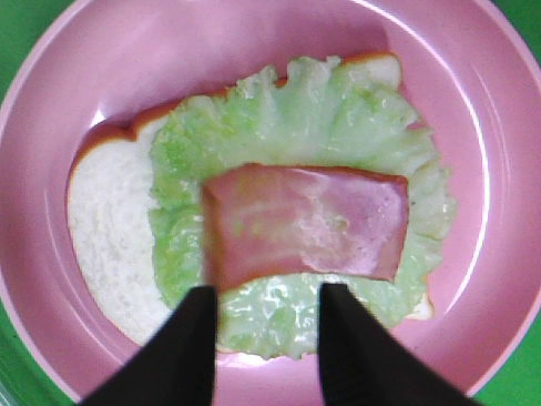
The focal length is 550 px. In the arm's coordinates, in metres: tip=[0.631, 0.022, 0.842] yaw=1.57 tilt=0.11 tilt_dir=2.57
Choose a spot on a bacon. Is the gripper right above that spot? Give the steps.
Bacon: pixel (277, 220)
Spot straight below the gripper: (247, 212)
Offset right in the picture ≈ 0.011 m
Offset up in the picture ≈ -0.002 m
Picture right, in the arm's axes = (cos(yaw), sin(yaw)) = (cos(1.57), sin(1.57)) = (0.001, 1.000)
Picture up, in the arm's axes = (-sin(yaw), cos(yaw)) = (-1.000, 0.001)
Move = offset right × picture right + offset up × picture up = 0.011 × (0.001, 1.000) + (-0.002) × (-1.000, 0.001) = (0.002, 0.011) m
Target = tip + move = (0.631, 0.022) + (0.002, 0.011) = (0.633, 0.033) m
Length of the move = √(0.002² + 0.011²) = 0.011 m
Lined up (within 0.02 m)? 0.011 < 0.02, so yes
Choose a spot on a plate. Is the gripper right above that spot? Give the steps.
Plate: pixel (191, 18)
Spot straight below the gripper: (247, 212)
Offset right in the picture ≈ -0.020 m
Offset up in the picture ≈ 0.066 m
Picture right, in the arm's axes = (cos(yaw), sin(yaw)) = (cos(1.57), sin(1.57)) = (0.001, 1.000)
Picture up, in the arm's axes = (-sin(yaw), cos(yaw)) = (-1.000, 0.001)
Move = offset right × picture right + offset up × picture up = -0.020 × (0.001, 1.000) + 0.066 × (-1.000, 0.001) = (-0.066, -0.020) m
Target = tip + move = (0.631, 0.022) + (-0.066, -0.020) = (0.565, 0.002) m
Length of the move = √((-0.066)² + (-0.020)²) = 0.069 m
Lined up (within 0.02 m)? 0.069 ≥ 0.02, so no
